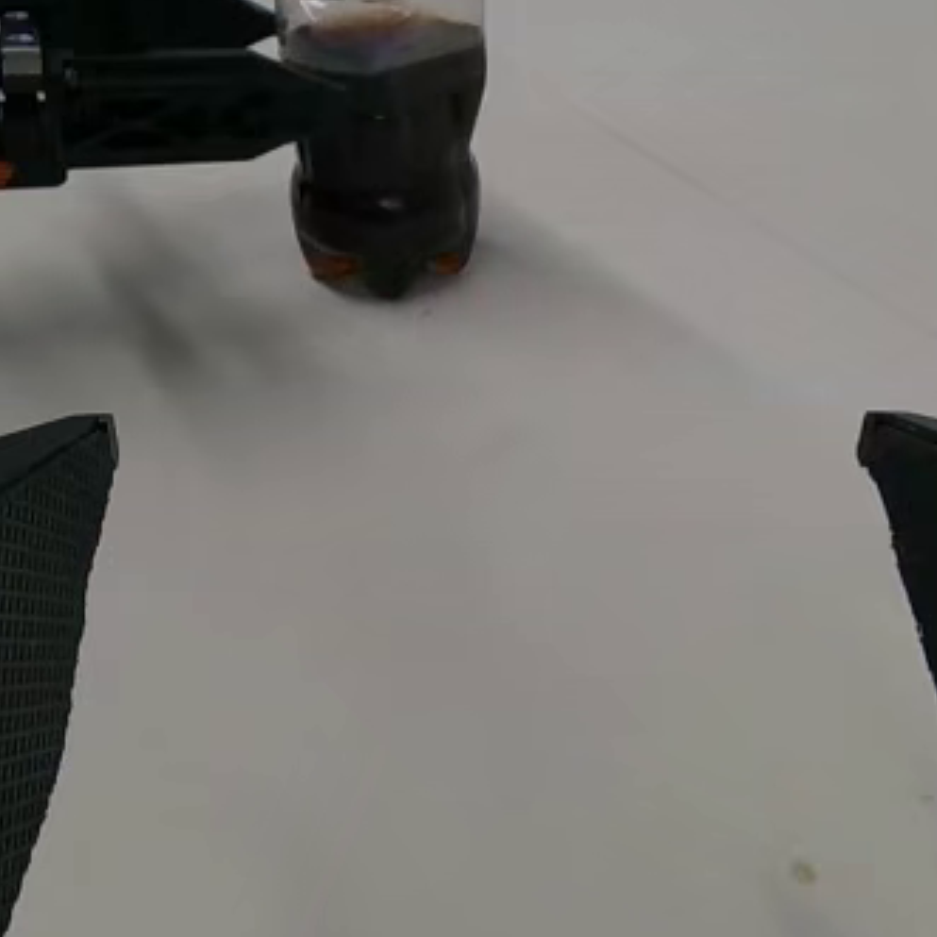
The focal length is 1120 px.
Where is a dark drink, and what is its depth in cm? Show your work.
Pixel: (386, 179)
Endpoints: (301, 157), (471, 157)
Apparent size = 471 − 301 = 170 px
Real size ≈ 5.2 cm
Depth = focal length × real size ÷ apparent size = 1120 × 5.2 ÷ 170 = 34.3 cm
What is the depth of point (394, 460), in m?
0.305
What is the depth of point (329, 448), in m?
0.309
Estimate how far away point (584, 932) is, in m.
0.198
